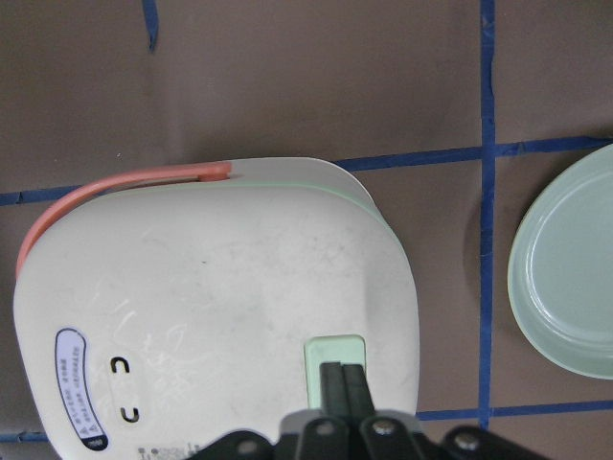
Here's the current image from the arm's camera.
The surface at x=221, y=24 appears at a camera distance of 32.3 centimetres.
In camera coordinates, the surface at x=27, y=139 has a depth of 35.0 centimetres.
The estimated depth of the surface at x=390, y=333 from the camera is 18.7 centimetres.
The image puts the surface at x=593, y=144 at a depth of 33.6 centimetres.
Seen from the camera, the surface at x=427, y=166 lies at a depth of 34.6 centimetres.
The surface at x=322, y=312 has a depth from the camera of 18.2 centimetres.
